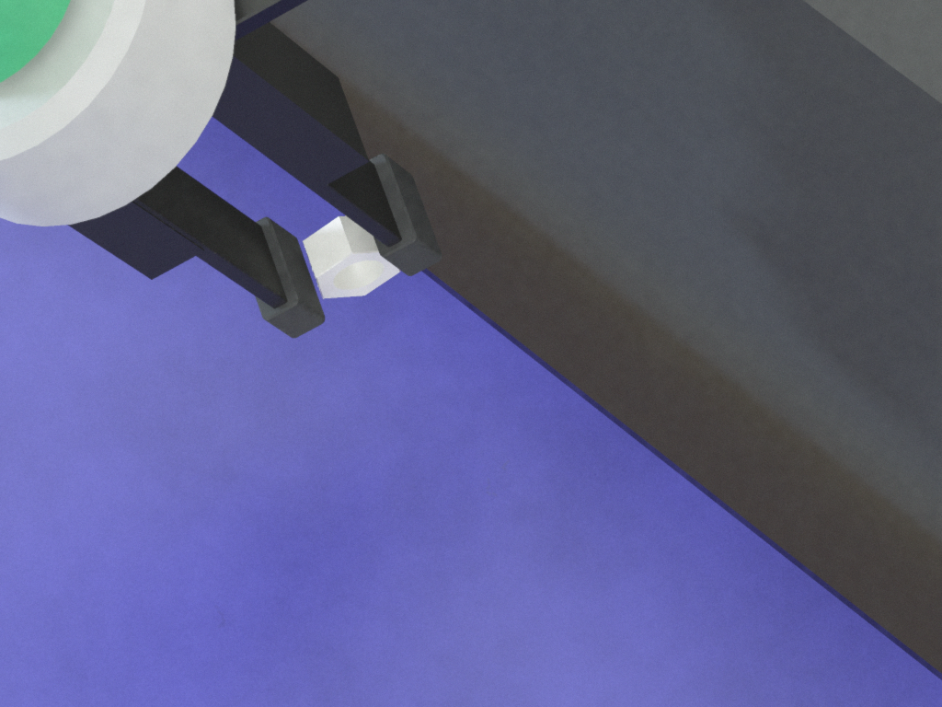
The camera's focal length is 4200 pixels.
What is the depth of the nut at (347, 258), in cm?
96.0
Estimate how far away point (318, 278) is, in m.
0.97
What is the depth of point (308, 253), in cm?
96.8
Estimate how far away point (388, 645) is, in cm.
102.9
